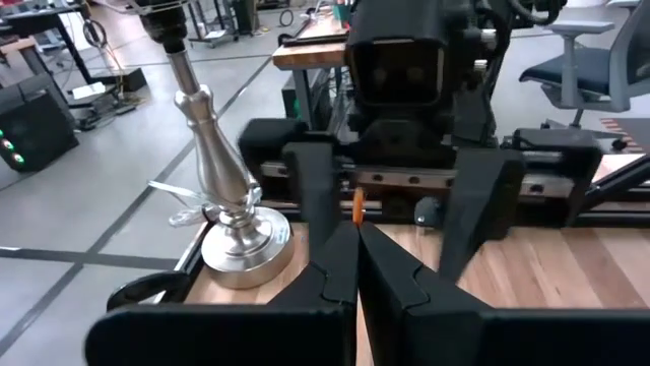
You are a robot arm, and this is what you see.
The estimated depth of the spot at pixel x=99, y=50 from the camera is 3.9 meters.
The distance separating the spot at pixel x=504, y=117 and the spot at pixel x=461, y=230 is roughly 2.5 meters.
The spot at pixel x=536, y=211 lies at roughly 0.2 meters from the camera.
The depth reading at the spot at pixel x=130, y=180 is 2.3 meters.
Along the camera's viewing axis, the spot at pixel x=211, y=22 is 5.0 meters out.
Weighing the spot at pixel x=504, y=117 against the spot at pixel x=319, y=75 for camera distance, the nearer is the spot at pixel x=319, y=75.
